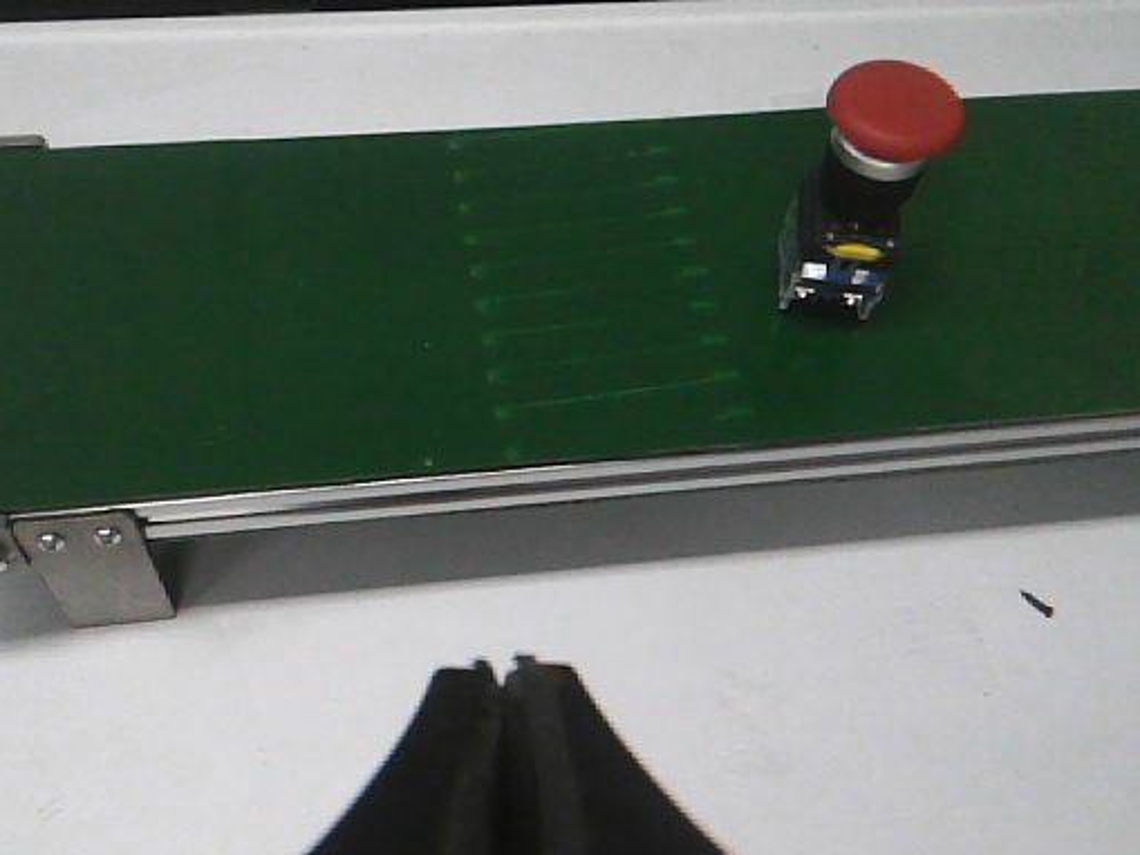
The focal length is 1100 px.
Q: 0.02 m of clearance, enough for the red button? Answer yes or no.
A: No.
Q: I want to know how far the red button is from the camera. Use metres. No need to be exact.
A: Roughly 0.32 m from the viewpoint.
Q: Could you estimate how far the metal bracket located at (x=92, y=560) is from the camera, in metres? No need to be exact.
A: Maybe 0.33 m.
